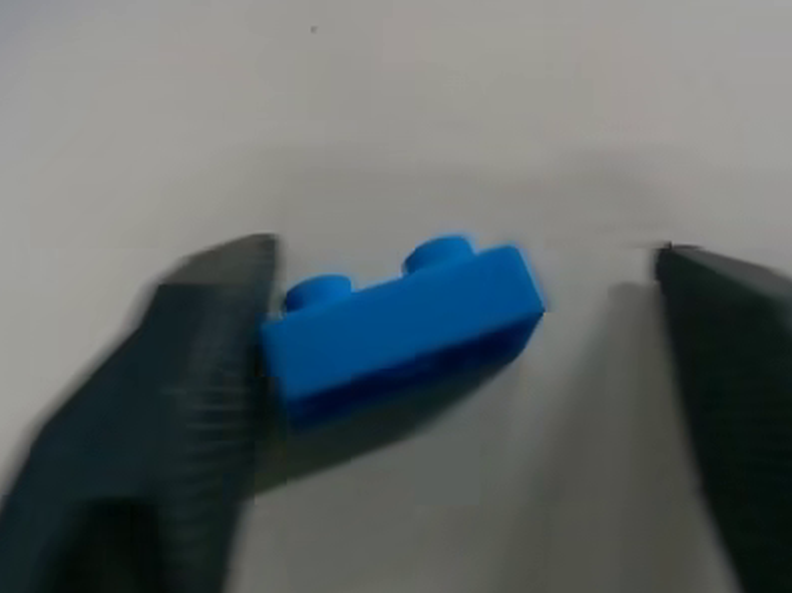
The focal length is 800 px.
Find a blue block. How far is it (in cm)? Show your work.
Position in the image: (462, 311)
Endpoints: (270, 366), (533, 281)
Span in the image = √((533 - 270)² + (366 - 281)²) = 276 px
Physical span ≈ 3.0 cm
Depth = focal length × physical span / span in the image = 800 × 3.0 / 276 = 8.7 cm
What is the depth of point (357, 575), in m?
0.086
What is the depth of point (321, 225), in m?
0.106
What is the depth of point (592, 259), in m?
0.103
